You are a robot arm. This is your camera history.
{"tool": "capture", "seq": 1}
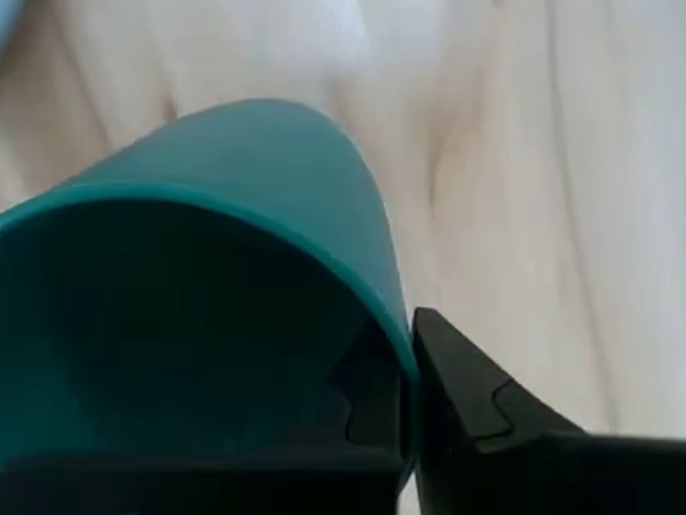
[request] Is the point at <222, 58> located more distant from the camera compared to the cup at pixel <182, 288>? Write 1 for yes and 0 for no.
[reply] 1
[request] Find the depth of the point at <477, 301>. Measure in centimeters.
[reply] 22 cm
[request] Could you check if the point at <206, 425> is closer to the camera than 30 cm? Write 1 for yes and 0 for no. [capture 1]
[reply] 1
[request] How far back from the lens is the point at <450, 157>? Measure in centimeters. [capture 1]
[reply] 20 cm
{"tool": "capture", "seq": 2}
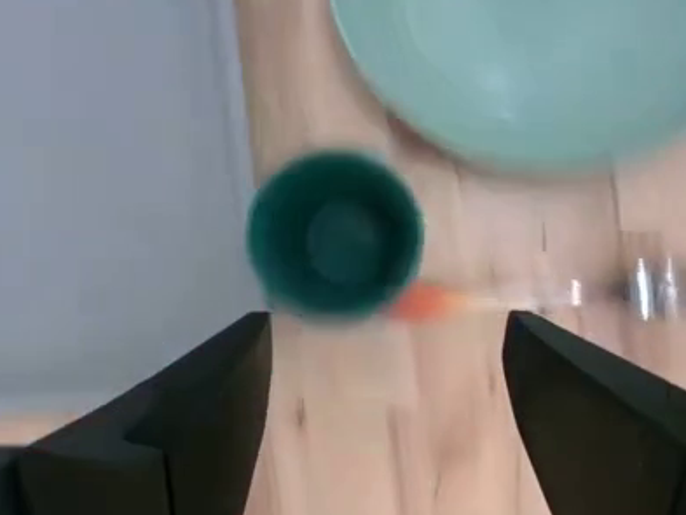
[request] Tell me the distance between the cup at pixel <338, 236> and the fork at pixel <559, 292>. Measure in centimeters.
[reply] 14 cm
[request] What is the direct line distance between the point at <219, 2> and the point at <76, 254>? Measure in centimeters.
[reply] 18 cm
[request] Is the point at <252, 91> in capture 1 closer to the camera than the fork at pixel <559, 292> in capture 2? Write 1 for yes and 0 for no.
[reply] 1
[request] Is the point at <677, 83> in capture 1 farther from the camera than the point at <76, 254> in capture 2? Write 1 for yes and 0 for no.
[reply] 0
